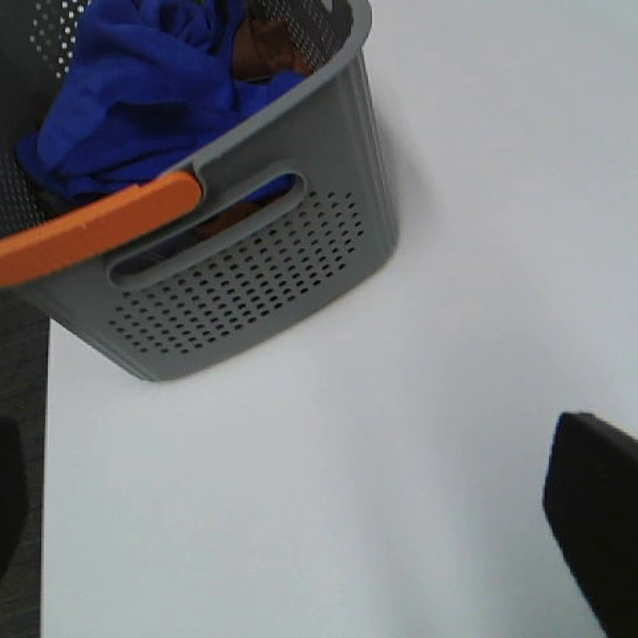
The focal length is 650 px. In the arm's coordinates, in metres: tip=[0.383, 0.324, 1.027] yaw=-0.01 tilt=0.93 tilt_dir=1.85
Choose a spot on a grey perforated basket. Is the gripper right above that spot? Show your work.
Grey perforated basket: at (265, 279)
Going straight down, the gripper lands at: (465, 597)
Error right in the picture: about -0.094 m
Error up in the picture: about 0.180 m
Picture right, in the arm's axes = (cos(yaw), sin(yaw)) = (cos(-0.01), sin(-0.01)) = (1.000, -0.010)
Picture up, in the arm's axes = (-sin(yaw), cos(yaw)) = (0.010, 1.000)
Move = error right * picture right + error up * picture up = -0.094 * (1.000, -0.010) + 0.180 * (0.010, 1.000) = (-0.092, 0.181) m
Goal = tip + move = (0.383, 0.324) + (-0.092, 0.181) = (0.291, 0.505) m
Length of the move = sqrt((-0.092)^2 + 0.181^2) = 0.203 m
Lined up (within 0.02 m)? 0.203 >= 0.02, so no
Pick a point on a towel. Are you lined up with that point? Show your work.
Towel: at (145, 93)
Going straight down, the gripper lands at: (465, 597)
Error right in the picture: about -0.188 m
Error up in the picture: about 0.351 m
Picture right, in the arm's axes = (cos(yaw), sin(yaw)) = (cos(-0.01), sin(-0.01)) = (1.000, -0.010)
Picture up, in the arm's axes = (-sin(yaw), cos(yaw)) = (0.010, 1.000)
Move = error right * picture right + error up * picture up = -0.188 * (1.000, -0.010) + 0.351 * (0.010, 1.000) = (-0.184, 0.353) m
Goal = tip + move = (0.383, 0.324) + (-0.184, 0.353) = (0.199, 0.677) m
Length of the move = sqrt((-0.184)^2 + 0.353^2) = 0.398 m
Lined up (within 0.02 m)? 0.398 >= 0.02, so no
